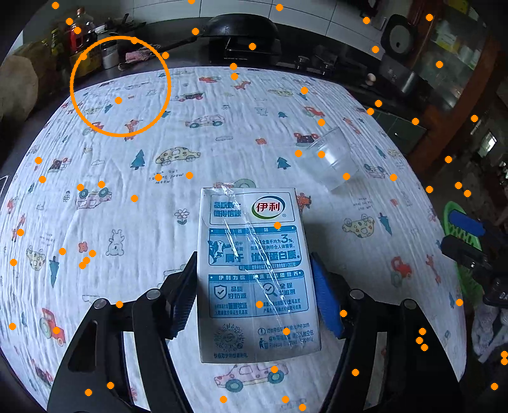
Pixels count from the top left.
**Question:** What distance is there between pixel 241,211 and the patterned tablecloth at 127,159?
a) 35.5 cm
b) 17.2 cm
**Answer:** b

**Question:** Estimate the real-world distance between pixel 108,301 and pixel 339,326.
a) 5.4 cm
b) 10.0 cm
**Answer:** b

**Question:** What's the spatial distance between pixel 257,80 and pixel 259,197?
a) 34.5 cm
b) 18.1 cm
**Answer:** a

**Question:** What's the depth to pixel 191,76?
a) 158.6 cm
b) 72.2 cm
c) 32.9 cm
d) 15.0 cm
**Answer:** c

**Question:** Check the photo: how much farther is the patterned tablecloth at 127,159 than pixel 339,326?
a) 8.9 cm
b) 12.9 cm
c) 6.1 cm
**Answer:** b

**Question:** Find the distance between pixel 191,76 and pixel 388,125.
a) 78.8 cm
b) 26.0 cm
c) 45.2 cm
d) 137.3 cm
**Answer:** a

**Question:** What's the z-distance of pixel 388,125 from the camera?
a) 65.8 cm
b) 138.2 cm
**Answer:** a

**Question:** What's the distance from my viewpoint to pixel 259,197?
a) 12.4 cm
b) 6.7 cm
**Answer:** a

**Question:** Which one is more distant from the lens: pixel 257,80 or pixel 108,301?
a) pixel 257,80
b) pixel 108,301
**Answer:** a

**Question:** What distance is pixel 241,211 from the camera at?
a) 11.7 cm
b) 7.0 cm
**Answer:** a

